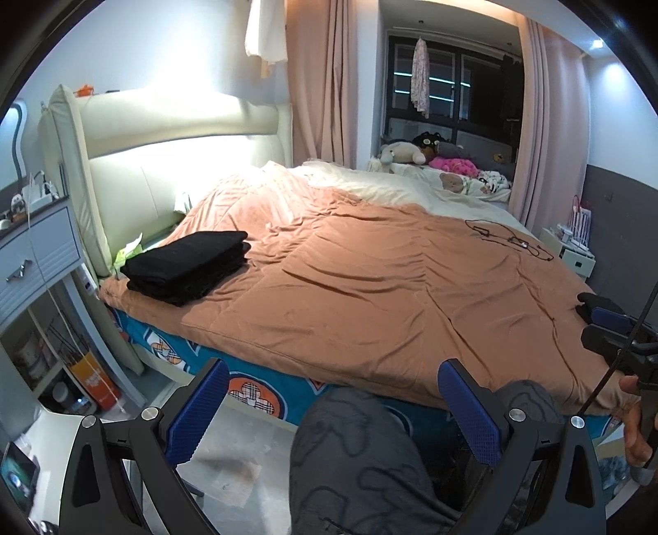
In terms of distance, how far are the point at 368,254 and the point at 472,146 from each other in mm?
2303

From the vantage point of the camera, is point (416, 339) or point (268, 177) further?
point (268, 177)

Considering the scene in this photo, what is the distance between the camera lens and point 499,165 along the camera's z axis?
161.3cm

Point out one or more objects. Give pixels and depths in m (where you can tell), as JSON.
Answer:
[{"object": "blue nightstand", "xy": [37, 255]}, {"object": "black cable", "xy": [510, 241]}, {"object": "cream headboard", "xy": [165, 157], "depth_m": 0.737}, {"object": "orange quilt", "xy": [370, 288], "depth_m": 0.571}]

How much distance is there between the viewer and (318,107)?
59.48 inches

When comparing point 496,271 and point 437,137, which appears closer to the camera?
point 496,271

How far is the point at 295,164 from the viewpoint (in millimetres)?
1785

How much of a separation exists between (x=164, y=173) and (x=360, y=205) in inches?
34.54

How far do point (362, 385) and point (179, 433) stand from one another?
1.160 feet

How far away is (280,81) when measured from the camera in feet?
4.596

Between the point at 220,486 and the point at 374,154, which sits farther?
the point at 374,154

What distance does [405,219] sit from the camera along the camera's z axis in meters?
0.991

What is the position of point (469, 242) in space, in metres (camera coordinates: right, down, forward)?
(0.511, -0.164, 0.847)

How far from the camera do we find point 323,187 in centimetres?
126.1

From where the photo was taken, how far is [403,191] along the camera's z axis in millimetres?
1222

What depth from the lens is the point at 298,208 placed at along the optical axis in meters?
1.012

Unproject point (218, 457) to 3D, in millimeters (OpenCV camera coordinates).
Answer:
(-330, 492, 554)

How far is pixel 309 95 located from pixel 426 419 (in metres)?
1.987
